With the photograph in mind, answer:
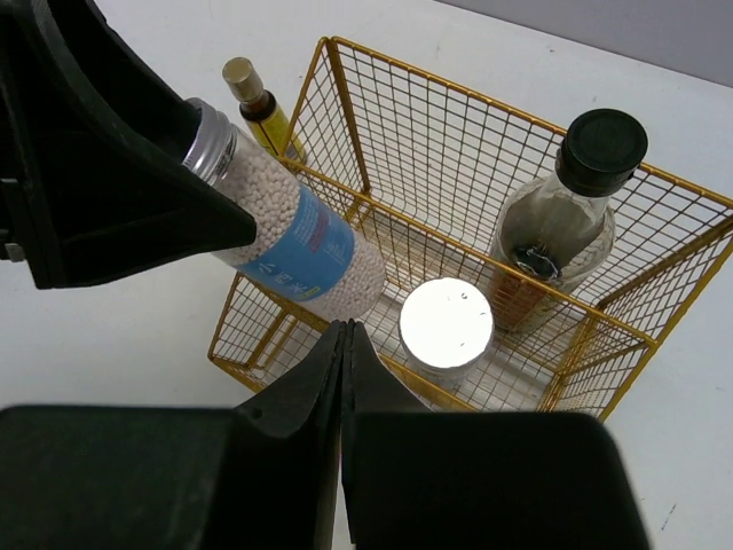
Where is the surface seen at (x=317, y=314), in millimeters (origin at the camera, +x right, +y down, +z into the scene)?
(-33, 22, 300)

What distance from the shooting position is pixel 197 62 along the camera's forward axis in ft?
1.951

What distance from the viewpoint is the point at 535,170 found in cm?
48.3

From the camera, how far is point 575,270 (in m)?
0.250

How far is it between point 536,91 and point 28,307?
0.647 meters

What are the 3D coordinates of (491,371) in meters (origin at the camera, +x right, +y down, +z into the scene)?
(0.120, 0.087, 0.431)

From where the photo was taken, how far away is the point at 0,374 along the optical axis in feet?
1.655

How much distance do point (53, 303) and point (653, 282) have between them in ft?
2.010

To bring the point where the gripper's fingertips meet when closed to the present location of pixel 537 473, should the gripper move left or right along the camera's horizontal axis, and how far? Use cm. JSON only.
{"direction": "right", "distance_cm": 1.8}

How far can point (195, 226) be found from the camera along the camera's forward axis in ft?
0.604

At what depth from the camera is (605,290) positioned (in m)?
0.425

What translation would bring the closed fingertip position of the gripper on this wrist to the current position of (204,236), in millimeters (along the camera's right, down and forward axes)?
(-63, -36, 41)

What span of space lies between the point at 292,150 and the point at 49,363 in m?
0.363

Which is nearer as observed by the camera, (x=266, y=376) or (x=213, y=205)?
(x=213, y=205)

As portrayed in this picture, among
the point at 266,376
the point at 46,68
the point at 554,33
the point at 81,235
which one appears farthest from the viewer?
the point at 554,33

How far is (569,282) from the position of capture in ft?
0.851

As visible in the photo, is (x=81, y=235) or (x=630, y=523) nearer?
(x=630, y=523)

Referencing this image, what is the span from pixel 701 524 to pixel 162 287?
56.9 cm

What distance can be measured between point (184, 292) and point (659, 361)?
0.490 metres

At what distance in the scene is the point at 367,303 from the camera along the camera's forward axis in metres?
0.301

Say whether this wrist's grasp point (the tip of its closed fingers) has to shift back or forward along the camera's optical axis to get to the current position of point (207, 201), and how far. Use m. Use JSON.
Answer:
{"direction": "forward", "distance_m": 0.028}

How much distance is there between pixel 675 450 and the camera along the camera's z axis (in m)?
0.394

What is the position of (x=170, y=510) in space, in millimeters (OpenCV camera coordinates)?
(-13, 15, 29)

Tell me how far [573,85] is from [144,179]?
508 millimetres

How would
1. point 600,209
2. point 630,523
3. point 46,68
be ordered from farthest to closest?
point 600,209
point 46,68
point 630,523

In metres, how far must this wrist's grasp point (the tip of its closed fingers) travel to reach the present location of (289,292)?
0.114

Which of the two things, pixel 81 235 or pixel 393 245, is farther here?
pixel 393 245
